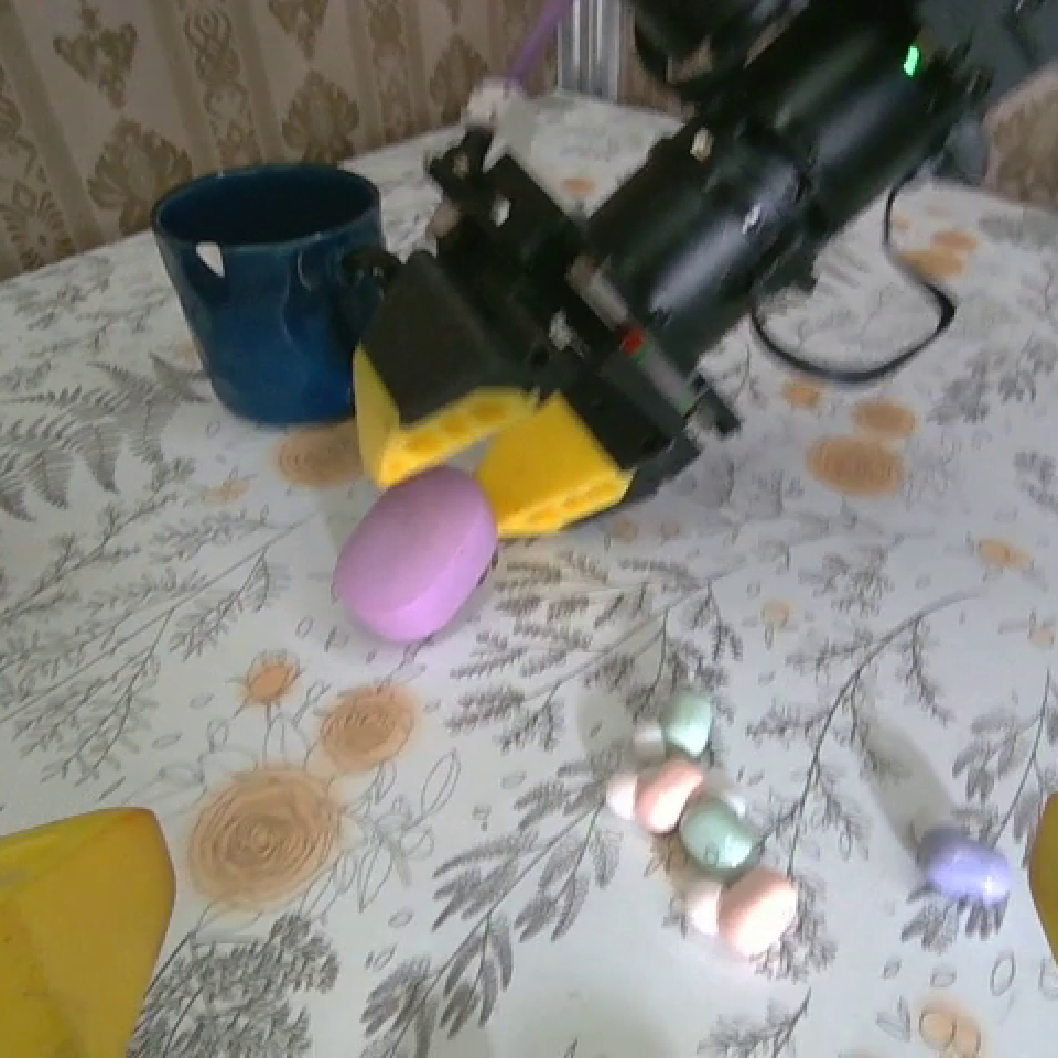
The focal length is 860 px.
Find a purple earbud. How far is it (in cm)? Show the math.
Position in the image: (962, 862)
Opposite edges: (946, 895), (980, 841)
Size in the image = √((980 - 946)² + (895 - 841)²) = 64 px
Real size ≈ 1.6 cm
Distance = focal length · real size / size in the image = 860 · 1.6 / 64 = 21.5 cm
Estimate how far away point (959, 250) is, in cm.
52.0
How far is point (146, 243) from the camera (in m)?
0.52
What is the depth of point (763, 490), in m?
0.35
